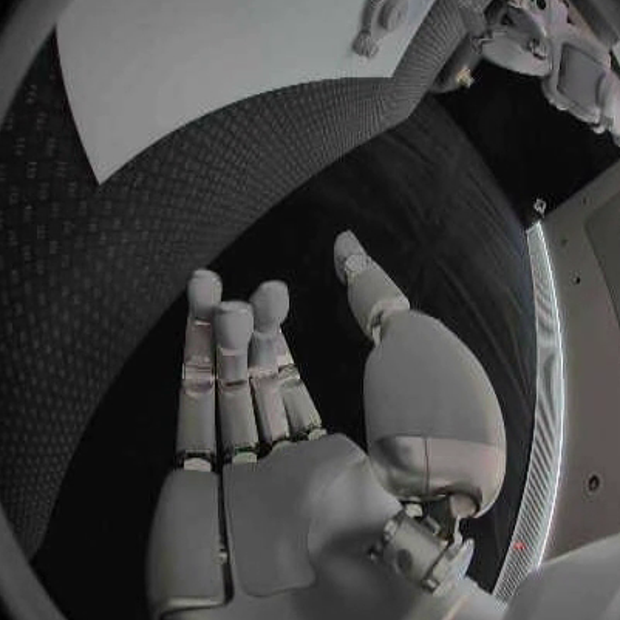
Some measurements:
(1) Figure out whether the spot at (x=427, y=269) or the spot at (x=212, y=226) is nearer the camera.
A. the spot at (x=212, y=226) B. the spot at (x=427, y=269)
Solution: A
(2) How much larger is the depth of the spot at (x=459, y=255) than that of the spot at (x=232, y=194)?
A. 3155 millimeters B. 6648 millimeters C. 1497 millimeters D. 710 millimeters
Solution: D
(3) What depth does the camera see the spot at (x=514, y=344) at?
A. 917 millimeters B. 1458 millimeters
Solution: A
(4) What's the depth to the spot at (x=452, y=221)?
A. 3307 millimeters B. 6121 millimeters C. 1787 millimeters D. 966 millimeters
Solution: D
